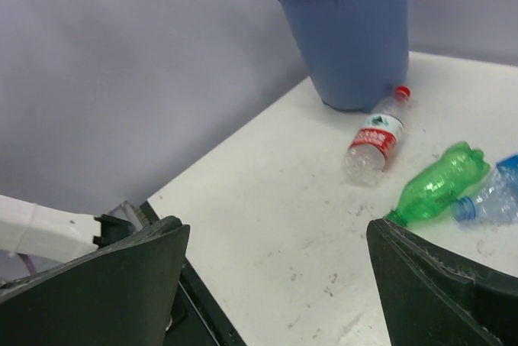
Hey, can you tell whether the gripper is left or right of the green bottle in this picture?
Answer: left
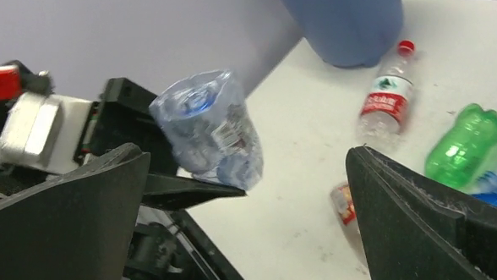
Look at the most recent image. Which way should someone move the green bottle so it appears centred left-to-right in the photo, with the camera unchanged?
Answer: left
